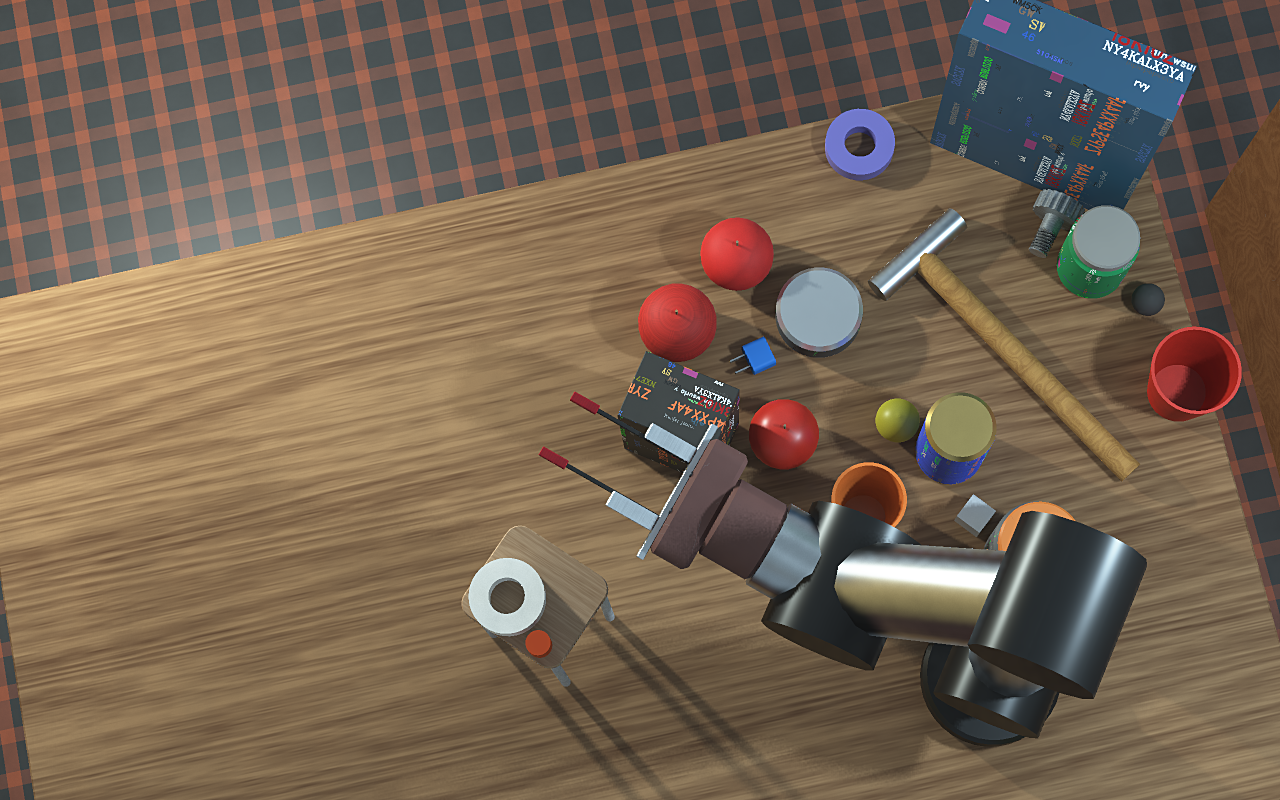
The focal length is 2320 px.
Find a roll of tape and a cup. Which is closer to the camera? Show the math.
Roll of tape: pixel (497, 576), depth ≈ 203.0 cm
Cup: pixel (872, 492), depth ≈ 224.3 cm
Comparison: 203.0 < 224.3
Answer: roll of tape
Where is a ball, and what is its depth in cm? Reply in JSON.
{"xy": [897, 420], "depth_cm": 223.4}
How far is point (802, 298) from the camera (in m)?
2.271
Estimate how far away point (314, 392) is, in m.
2.305
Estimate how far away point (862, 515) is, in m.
1.869
